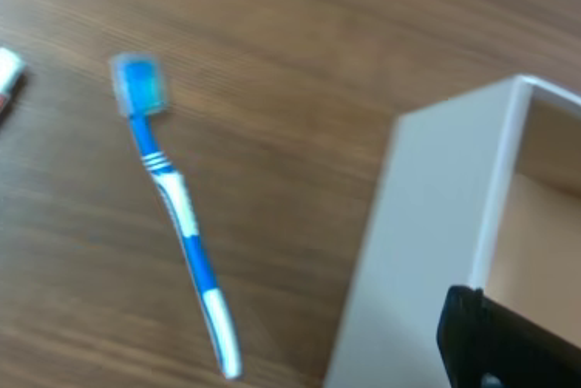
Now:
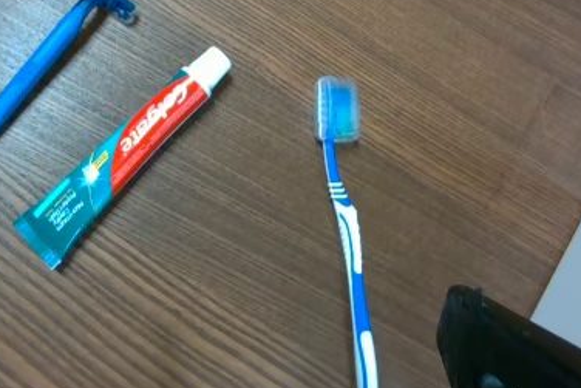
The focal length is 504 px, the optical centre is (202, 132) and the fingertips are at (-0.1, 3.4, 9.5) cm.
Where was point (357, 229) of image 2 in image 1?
[182, 194]
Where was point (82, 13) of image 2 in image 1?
out of view
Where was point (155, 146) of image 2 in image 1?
out of view
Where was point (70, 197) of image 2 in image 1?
out of view
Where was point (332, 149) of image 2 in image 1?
[144, 122]
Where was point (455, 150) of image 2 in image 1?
[266, 97]
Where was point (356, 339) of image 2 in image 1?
[203, 300]
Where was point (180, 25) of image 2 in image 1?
out of view
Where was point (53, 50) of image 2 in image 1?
out of view
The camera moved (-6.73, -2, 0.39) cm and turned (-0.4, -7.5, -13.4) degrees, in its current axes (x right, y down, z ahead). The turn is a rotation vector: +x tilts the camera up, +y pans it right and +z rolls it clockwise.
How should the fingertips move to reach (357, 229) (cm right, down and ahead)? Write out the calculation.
In image 1: (182, 194)
Lens distortion: small
Corrected for the turn = (182, 194) rotated by (0.4, 7.5, 13.4) degrees = (234, 192)
Shift in x = 234 − 357 = -123 px
Pixels from centre = 234 − 202 = 32 px
Depth = (focal length × move right − pixels from centre × move ahead) / shift = (504 × (-6.73) − 32 × 0.39) / (-123) = (-3391.92 − 12.48) / (-123) = -3404.4 / (-123) = 27.7 cm
Right of the camera = (x − centre x) × depth / focal length = (357 − 202) × 27.7 / 504 = 8.5 cm
Down from the camera = (y − centre y) × depth / focal length = (229 − 132) × 27.7 / 504 = 5.3 cm
Offset = (right, down, depth) − fingertips = (8.5, 5.3, 27.7) − (-0.1, 3.4, 9.5) = (8.6, 1.9, 18.2) cm
Between the fingers? no
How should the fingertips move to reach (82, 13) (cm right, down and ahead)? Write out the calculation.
In image 1: out of view, so can't triangulate
Depth ≈ 27.4 cm
Right of the camera = (x − centre x) × depth / focal length = (82 − 202) × 27.4 / 504 = -6.5 cm
Down from the camera = (y − centre y) × depth / focal length = (13 − 132) × 27.4 / 504 = -6.5 cm
Offset = (right, down, depth) − fingertips = (-6.5, -6.5, 27.4) − (-0.1, 3.4, 9.5) = (-6.4, -9.9, 17.9) cm
Between the fingers? no
